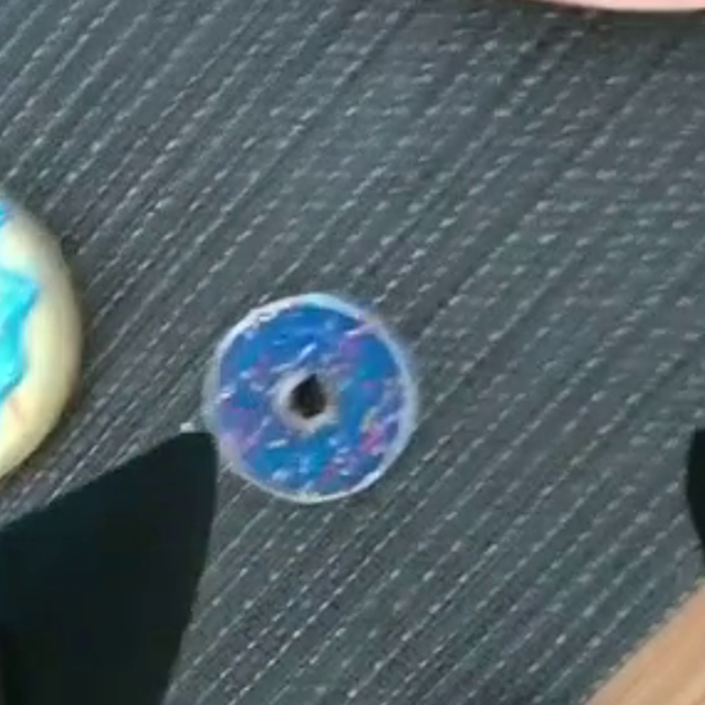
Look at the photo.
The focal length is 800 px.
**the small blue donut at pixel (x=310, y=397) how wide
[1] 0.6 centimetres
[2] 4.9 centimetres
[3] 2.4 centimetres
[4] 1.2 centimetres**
2

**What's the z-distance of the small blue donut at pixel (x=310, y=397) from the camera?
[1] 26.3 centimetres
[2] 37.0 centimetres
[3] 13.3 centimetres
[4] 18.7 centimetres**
4

